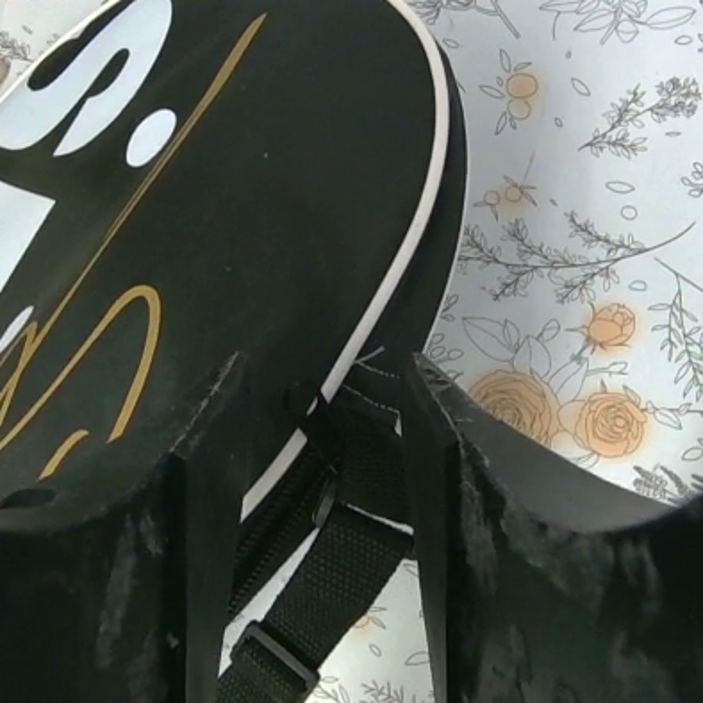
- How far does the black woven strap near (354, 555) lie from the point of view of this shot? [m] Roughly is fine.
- 0.15 m
